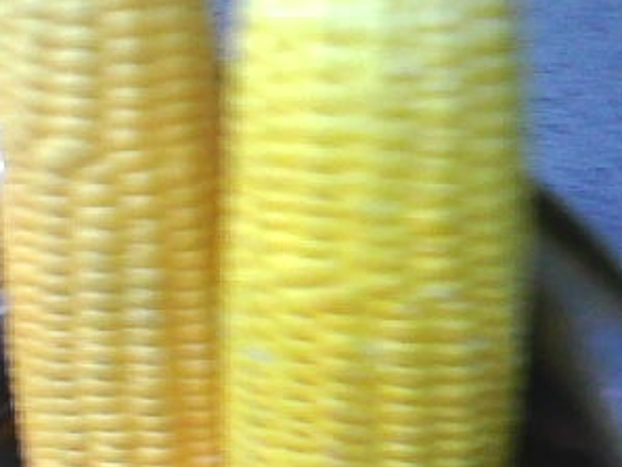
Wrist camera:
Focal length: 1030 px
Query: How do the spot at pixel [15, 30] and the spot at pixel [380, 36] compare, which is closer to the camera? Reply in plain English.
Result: Should be the spot at pixel [380, 36].
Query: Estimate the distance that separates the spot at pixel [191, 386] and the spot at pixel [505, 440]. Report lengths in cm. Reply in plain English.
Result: I'd say 5.9 centimetres.
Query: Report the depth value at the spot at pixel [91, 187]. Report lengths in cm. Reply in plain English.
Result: 17.9 centimetres from the camera.
